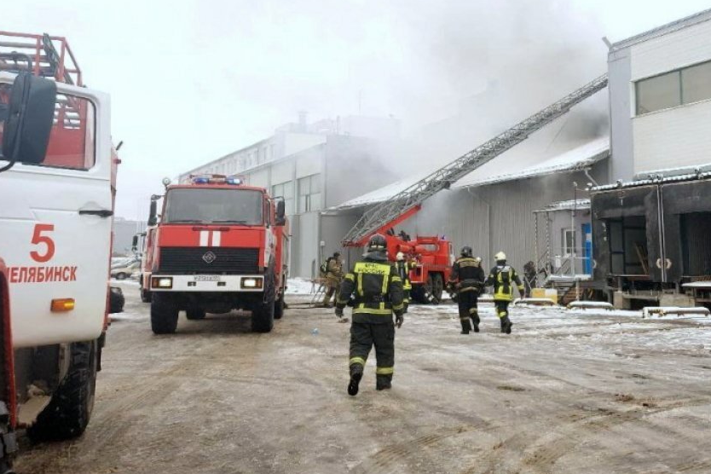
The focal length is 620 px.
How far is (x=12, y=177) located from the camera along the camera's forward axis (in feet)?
11.3

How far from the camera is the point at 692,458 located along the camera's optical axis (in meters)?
3.78

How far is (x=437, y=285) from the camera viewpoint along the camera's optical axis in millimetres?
19503

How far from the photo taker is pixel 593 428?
4.48m

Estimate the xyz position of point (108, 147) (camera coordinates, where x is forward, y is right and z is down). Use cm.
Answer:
(405, -156, -57)

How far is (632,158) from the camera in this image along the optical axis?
66.1 ft

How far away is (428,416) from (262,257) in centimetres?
589

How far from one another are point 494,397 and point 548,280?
582 inches

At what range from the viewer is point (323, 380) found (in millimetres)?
6607

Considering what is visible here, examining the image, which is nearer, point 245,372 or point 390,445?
point 390,445

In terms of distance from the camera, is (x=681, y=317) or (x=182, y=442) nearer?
(x=182, y=442)

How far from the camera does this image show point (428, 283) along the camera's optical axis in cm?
1941

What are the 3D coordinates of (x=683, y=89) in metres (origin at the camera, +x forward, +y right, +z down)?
(18.58, 10.18, -4.59)

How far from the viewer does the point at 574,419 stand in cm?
476

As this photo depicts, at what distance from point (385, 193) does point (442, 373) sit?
79.1ft

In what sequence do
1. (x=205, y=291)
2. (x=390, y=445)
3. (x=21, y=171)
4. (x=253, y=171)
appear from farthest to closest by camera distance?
1. (x=253, y=171)
2. (x=205, y=291)
3. (x=390, y=445)
4. (x=21, y=171)

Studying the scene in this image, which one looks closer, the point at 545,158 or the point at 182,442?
the point at 182,442

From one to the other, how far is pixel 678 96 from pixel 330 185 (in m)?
20.2

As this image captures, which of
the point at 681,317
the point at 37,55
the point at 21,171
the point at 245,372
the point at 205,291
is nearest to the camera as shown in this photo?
the point at 21,171

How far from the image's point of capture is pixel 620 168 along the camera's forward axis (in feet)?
67.5

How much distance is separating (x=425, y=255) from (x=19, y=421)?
16625mm

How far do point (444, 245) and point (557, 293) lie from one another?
148 inches

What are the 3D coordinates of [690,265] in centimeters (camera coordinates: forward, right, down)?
(1697, 942, 81)
